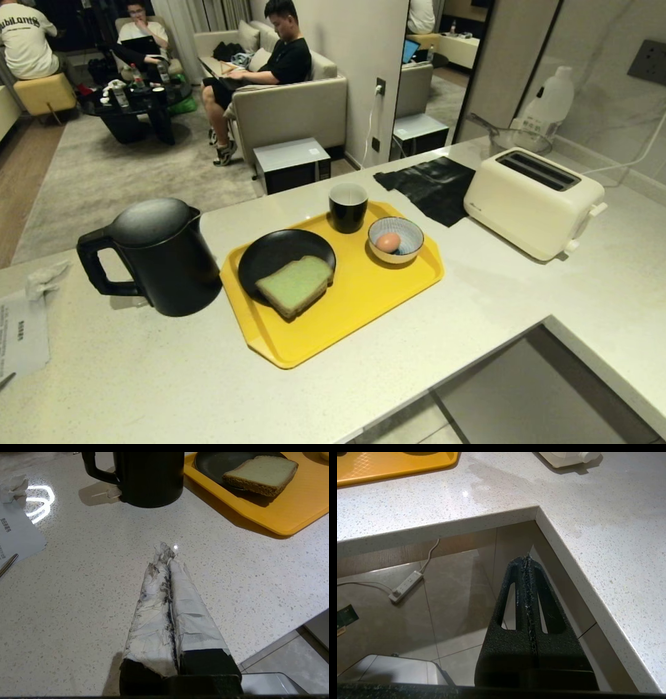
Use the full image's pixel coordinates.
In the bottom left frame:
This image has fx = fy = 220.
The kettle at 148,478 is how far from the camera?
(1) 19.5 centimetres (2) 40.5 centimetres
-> 2
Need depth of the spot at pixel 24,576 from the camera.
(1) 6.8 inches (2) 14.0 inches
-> 2
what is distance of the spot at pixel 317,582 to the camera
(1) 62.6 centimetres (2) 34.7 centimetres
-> 2
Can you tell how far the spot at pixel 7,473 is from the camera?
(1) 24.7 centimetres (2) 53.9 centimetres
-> 2
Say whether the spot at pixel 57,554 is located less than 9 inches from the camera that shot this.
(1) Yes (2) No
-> 2
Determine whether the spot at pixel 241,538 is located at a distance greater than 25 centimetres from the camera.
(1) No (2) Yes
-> 2
